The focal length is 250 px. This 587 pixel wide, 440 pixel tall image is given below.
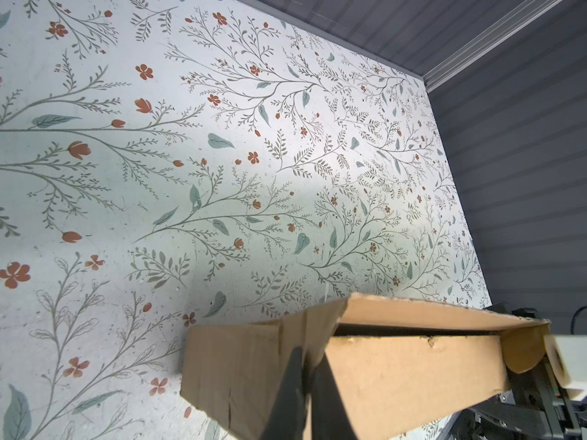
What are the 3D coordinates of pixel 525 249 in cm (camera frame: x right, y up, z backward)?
(60.8, -7.2, -61.0)

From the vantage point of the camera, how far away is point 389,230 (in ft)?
1.503

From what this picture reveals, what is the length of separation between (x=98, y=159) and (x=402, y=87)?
0.653 m

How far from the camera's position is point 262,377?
11.0 centimetres

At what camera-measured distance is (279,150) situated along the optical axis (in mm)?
358

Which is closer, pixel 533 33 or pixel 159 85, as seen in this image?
pixel 159 85

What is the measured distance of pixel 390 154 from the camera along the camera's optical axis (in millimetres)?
518

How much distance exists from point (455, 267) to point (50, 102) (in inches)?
28.12

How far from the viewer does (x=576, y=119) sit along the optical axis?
51.8cm

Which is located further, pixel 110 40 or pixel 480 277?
pixel 480 277

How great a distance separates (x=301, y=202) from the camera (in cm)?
36.0

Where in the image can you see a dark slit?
[411,331]

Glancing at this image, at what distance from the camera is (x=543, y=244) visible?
1.906 ft

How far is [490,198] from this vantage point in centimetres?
66.5

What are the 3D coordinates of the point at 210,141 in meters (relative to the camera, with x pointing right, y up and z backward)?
(-0.099, 0.089, -0.305)

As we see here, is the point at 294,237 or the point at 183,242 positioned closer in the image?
the point at 183,242

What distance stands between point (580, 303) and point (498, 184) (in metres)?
0.315

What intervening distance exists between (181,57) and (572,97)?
2.614 feet
